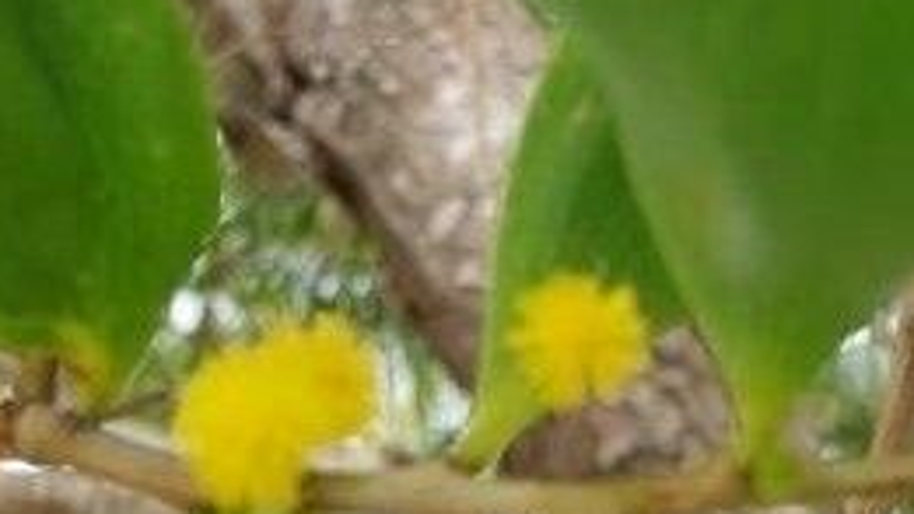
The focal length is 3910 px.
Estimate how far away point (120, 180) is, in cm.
23.8
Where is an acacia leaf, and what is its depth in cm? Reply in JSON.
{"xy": [1, 64], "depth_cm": 23.0}
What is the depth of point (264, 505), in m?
0.24
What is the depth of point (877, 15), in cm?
19.8
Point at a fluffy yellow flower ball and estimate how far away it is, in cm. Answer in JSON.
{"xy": [274, 410], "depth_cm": 23.6}
